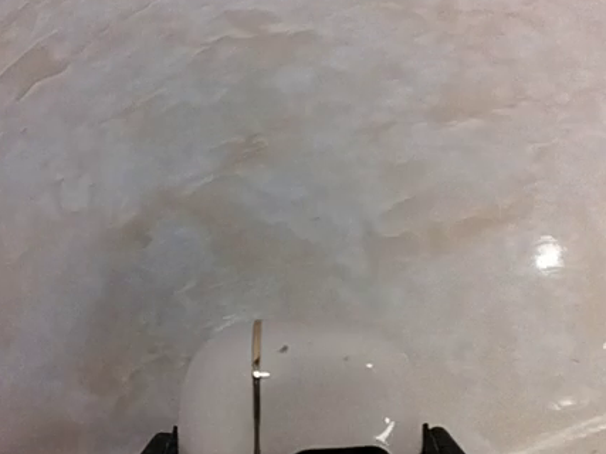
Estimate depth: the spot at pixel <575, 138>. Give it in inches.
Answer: Around 8 inches
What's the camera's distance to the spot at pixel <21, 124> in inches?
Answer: Around 8 inches
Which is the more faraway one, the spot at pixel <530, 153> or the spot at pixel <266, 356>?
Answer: The spot at pixel <530, 153>
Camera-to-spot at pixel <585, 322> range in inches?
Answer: Around 7 inches
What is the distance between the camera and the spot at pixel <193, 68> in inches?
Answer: Around 8 inches
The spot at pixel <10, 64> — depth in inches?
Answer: Around 9 inches
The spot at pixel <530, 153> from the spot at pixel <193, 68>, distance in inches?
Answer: Around 6 inches
